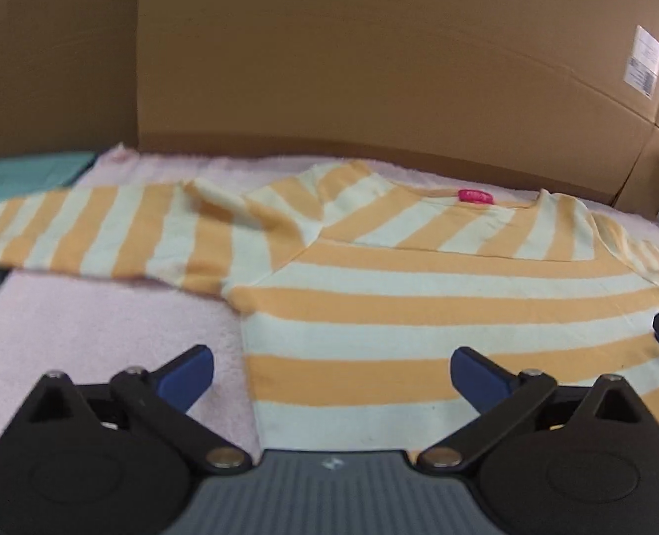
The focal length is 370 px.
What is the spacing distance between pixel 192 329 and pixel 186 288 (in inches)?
1.22

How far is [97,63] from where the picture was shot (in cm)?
27.3

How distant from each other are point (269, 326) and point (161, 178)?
7.72 inches

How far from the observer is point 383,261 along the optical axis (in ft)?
0.794

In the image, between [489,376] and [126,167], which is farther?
[126,167]

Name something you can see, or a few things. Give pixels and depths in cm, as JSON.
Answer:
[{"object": "pink towel", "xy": [92, 327], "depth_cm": 16.4}]

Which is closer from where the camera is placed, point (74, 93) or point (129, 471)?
point (129, 471)

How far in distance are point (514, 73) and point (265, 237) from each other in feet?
1.009

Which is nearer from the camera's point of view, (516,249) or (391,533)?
(391,533)

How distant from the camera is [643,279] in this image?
10.66 inches

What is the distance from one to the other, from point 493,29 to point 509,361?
309 mm

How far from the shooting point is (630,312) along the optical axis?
0.227 meters

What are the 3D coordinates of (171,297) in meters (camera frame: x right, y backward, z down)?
(-0.088, -0.192, 0.017)

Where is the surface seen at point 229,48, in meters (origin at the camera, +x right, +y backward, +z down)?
(-0.087, -0.269, -0.188)

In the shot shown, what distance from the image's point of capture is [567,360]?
0.601ft

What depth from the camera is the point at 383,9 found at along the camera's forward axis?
264 millimetres

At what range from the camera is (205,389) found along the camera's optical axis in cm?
12.5

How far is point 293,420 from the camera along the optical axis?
142mm
